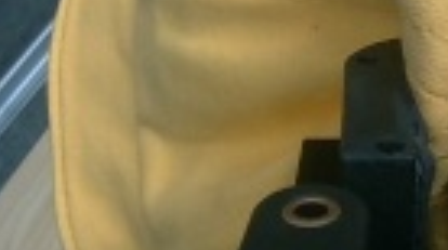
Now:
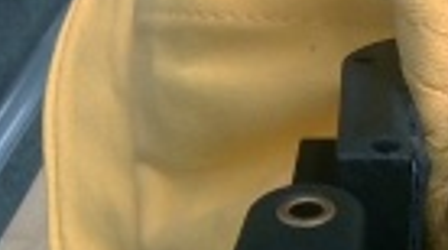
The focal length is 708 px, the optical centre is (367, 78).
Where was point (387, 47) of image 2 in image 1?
moved
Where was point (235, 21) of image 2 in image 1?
moved
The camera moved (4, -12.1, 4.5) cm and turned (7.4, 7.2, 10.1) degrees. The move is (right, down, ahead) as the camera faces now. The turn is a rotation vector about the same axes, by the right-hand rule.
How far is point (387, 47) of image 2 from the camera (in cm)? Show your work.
Same point in image 1: it moved, so can't triangulate
Estimated depth ≈ 11.5 cm
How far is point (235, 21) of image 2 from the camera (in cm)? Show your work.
Same point in image 1: it moved, so can't triangulate
Estimated depth ≈ 13.3 cm
